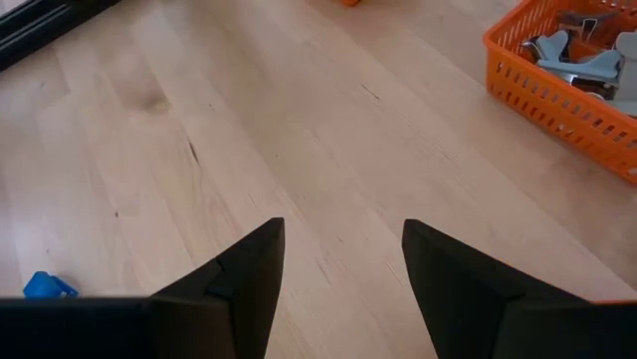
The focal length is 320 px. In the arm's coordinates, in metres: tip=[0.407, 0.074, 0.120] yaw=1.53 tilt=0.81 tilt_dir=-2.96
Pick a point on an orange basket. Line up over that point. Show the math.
Orange basket: at (573, 115)
Where the gripper would land: (373, 282)
Gap right in the image ≈ 0.141 m
Gap up in the image ≈ 0.101 m
Image right, in the arm's axes = (cos(yaw), sin(yaw)) = (cos(1.53), sin(1.53)) = (0.041, 0.999)
Image up, in the arm's axes = (-sin(yaw), cos(yaw)) = (-0.999, 0.041)
Move = gap right * image right + gap up * image up = 0.141 * (0.041, 0.999) + 0.101 * (-0.999, 0.041) = (-0.095, 0.145) m
Target = tip + move = (0.407, 0.074) + (-0.095, 0.145) = (0.312, 0.219) m
Length of the move = sqrt((-0.095)^2 + 0.145^2) = 0.173 m
Lined up to begin with (within 0.02 m)? 0.173 >= 0.02, so no
